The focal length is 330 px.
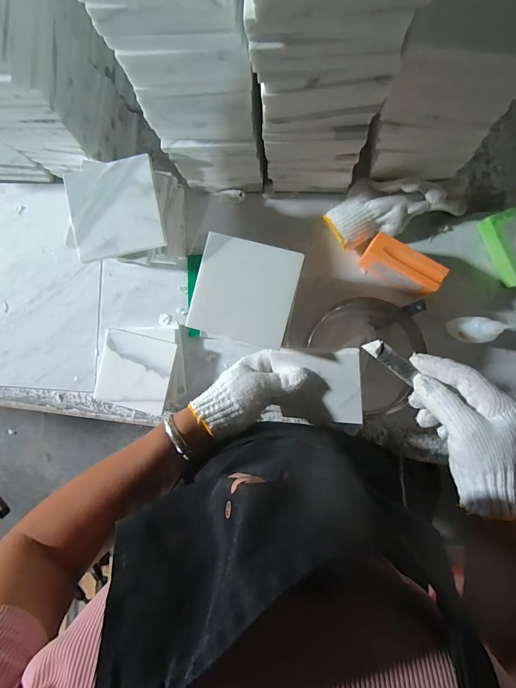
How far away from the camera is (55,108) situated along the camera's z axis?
1.077 ft

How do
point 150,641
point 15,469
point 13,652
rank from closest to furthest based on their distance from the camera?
1. point 150,641
2. point 13,652
3. point 15,469

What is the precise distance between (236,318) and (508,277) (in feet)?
1.144

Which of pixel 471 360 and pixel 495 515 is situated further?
pixel 471 360

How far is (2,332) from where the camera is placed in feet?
1.603

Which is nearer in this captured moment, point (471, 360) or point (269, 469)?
point (269, 469)

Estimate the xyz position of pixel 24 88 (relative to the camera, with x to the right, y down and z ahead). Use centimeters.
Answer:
(-21.0, -23.0, 29.4)

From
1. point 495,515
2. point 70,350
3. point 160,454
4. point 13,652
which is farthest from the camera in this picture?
point 70,350

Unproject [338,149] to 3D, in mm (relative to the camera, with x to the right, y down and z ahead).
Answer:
(85, -204, 343)

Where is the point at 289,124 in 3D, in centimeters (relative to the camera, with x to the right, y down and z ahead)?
(2.9, -19.9, 29.6)

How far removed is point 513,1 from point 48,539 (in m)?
0.556

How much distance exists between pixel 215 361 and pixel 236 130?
280 millimetres

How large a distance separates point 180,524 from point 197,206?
39.6cm

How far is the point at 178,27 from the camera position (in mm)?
221

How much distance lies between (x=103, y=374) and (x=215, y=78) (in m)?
0.366

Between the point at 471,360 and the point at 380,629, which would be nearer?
the point at 380,629

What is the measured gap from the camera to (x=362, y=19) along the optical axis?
19.2 centimetres

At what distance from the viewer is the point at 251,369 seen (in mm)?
386

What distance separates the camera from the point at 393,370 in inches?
13.34

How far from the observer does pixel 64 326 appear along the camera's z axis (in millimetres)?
484

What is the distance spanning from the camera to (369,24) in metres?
0.196

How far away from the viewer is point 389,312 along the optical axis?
0.412 metres

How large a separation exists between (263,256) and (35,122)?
0.911ft
